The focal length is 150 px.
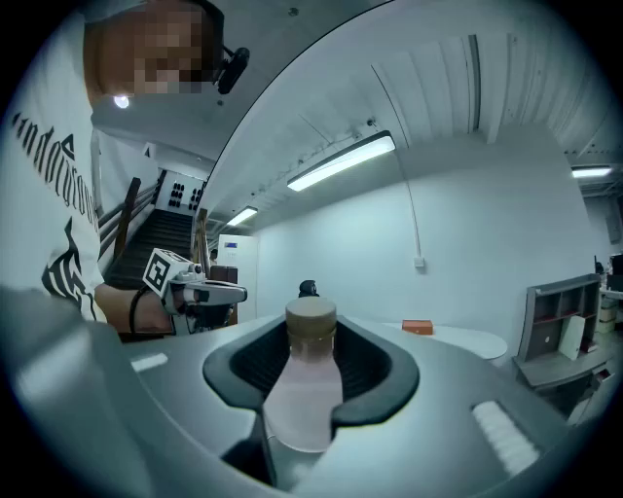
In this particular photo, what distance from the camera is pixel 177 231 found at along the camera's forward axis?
3216 millimetres

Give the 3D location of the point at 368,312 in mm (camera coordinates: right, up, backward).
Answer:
(603, -741, -1477)

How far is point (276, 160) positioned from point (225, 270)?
4.990ft

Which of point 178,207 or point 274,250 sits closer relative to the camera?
point 274,250

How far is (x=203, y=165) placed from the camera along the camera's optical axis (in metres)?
3.765

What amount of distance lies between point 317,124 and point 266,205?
217.0 cm

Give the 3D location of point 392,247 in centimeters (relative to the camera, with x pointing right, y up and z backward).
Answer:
(81.5, -2.2, -140.5)

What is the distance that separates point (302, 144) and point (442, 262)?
1854 millimetres

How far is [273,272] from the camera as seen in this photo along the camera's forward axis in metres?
2.786

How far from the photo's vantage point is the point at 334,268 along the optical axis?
1863 millimetres

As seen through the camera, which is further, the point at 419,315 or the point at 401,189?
the point at 401,189

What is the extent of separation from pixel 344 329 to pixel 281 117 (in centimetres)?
139.0

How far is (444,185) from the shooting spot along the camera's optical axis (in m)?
1.089

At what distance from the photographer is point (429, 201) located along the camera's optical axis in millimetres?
1185

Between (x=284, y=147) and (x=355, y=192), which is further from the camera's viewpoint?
(x=355, y=192)

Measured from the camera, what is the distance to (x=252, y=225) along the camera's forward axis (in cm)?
374.4

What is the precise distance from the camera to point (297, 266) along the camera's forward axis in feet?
7.689
